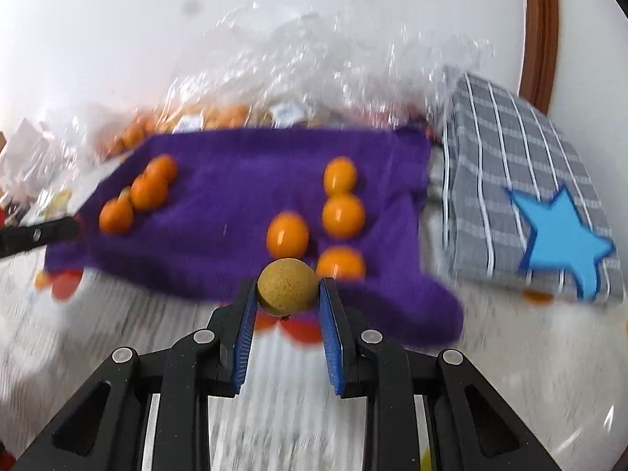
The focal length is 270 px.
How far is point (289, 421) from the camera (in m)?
0.12
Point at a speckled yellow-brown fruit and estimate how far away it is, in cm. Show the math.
Position in the image: (288, 285)
Endpoints: (256, 288), (318, 288)
Size in pixels = 318 − 256 = 62 px
Actual size ≈ 2.6 cm
Distance = focal length × actual size ÷ size in pixels = 270 × 2.6 ÷ 62 = 11.3 cm
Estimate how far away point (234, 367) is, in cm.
6.9
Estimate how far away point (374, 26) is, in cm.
26.9
